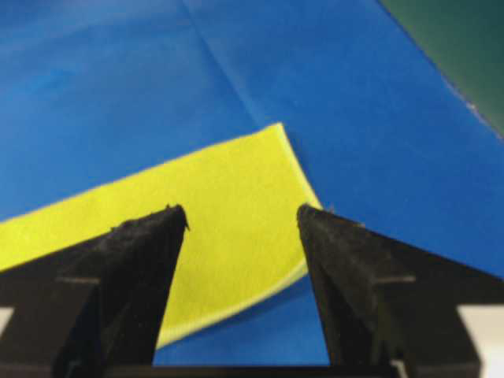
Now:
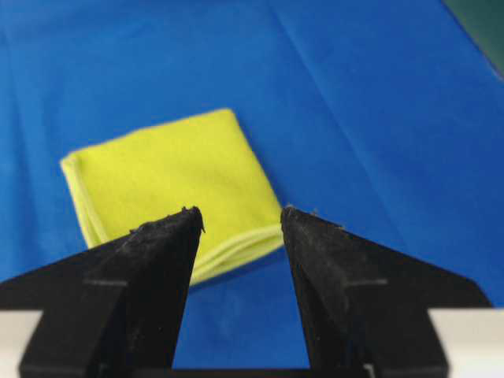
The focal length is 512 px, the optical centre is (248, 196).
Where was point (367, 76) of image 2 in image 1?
[335, 110]
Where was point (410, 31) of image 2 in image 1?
[380, 52]
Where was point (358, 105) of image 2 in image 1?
[327, 144]
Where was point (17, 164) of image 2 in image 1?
out of view
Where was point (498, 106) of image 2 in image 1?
[485, 131]
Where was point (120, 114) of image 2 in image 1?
[59, 182]
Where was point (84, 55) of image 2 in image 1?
[21, 116]
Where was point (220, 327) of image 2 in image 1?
out of view
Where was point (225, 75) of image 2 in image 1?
[176, 124]
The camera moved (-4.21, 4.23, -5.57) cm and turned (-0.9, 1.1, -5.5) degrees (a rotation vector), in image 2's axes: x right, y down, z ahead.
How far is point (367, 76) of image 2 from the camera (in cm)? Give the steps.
In image 1: (335, 110)
Lens distortion: small
With the camera's turn undone = (335, 110) rotated by (0.9, -1.1, 5.5) degrees = (333, 110)
Parallax in x = 333 - 367 = -34 px
Pixels from centre = 333 - 248 = 85 px
Depth = (focal length * move right - pixels from centre * move ahead) / parallax = (512 * (-4.21) - 85 * (-5.57)) / (-34) = (-2155.52 - (-473.45)) / (-34) = -1682.07 / (-34) = 49.5 cm
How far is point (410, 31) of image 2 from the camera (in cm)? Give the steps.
In image 1: (380, 52)
Lens distortion: small
With the camera's turn undone = (380, 52) rotated by (0.9, -1.1, 5.5) degrees = (384, 57)
Parallax in x = 384 - 410 = -26 px
Pixels from centre = 384 - 248 = 136 px
Depth = (focal length * move right - pixels from centre * move ahead) / parallax = (512 * (-4.21) - 136 * (-5.57)) / (-26) = (-2155.52 - (-757.52)) / (-26) = -1398 / (-26) = 53.8 cm
